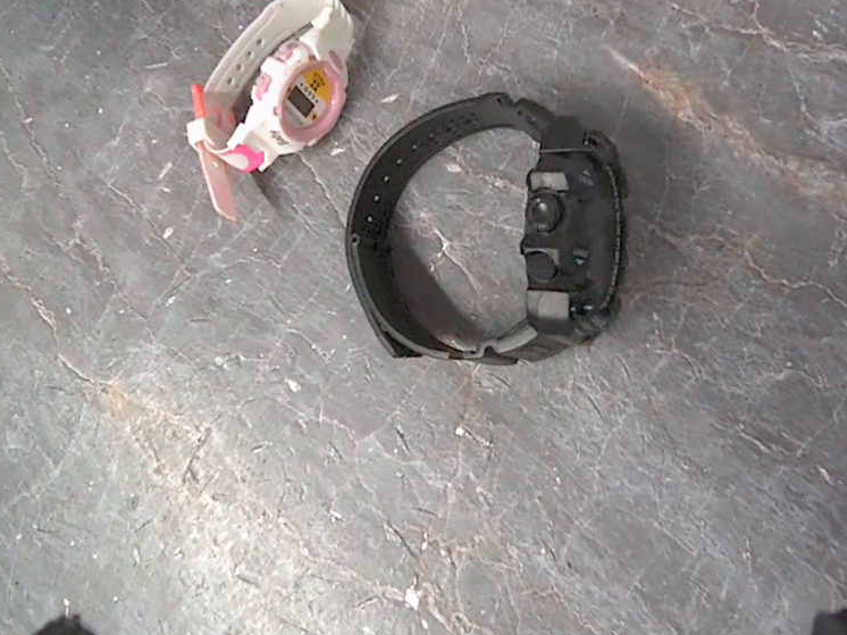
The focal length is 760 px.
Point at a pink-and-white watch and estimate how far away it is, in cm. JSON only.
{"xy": [271, 98], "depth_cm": 23.8}
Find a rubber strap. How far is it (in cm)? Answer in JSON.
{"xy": [491, 111], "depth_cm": 22.6}
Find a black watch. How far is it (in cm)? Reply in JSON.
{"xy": [573, 188], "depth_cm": 19.1}
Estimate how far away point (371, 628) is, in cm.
23.1
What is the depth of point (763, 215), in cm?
22.8
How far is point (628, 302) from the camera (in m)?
0.232
